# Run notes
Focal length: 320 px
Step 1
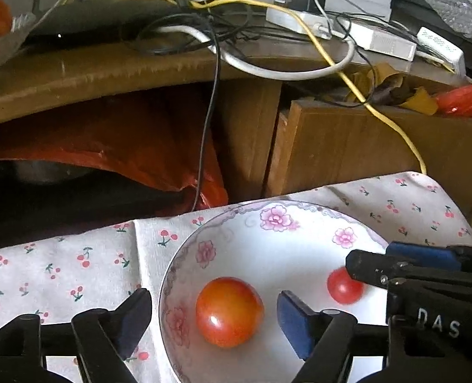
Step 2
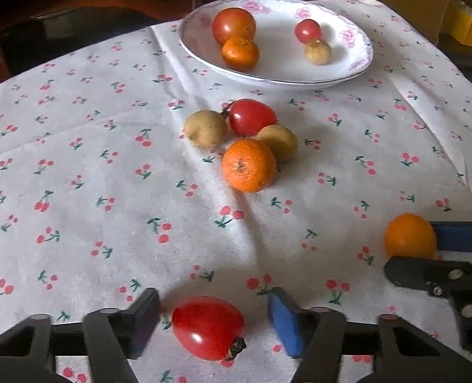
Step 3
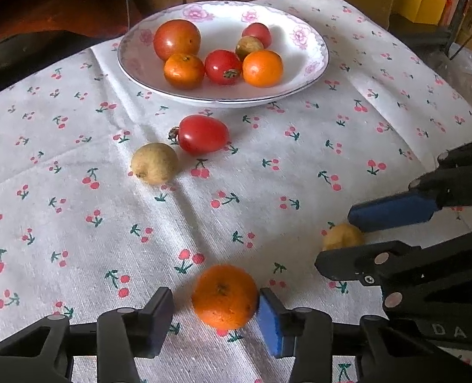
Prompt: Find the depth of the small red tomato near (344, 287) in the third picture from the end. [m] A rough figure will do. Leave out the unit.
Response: 0.21

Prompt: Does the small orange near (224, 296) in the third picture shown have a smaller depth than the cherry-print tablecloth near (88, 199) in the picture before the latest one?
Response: yes

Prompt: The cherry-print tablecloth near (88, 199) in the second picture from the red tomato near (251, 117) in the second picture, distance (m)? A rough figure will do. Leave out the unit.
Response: 0.13

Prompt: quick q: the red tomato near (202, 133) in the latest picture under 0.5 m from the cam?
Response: yes

